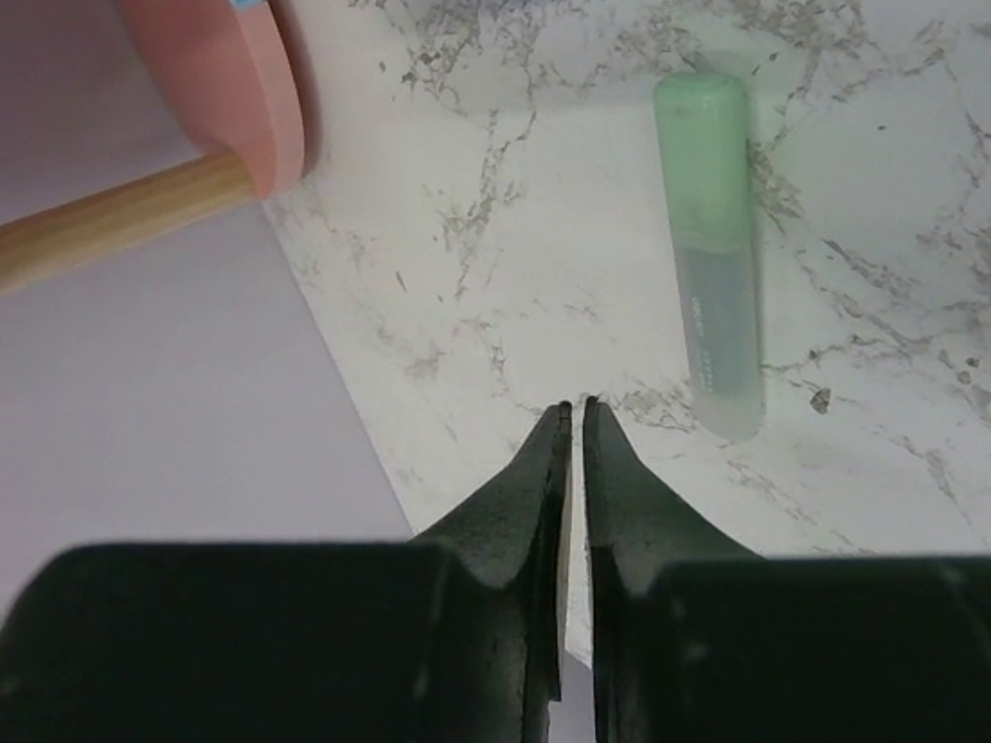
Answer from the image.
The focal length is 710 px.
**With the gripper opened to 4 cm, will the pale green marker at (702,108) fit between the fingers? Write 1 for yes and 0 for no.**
1

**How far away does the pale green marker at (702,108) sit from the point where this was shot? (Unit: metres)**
0.177 m.

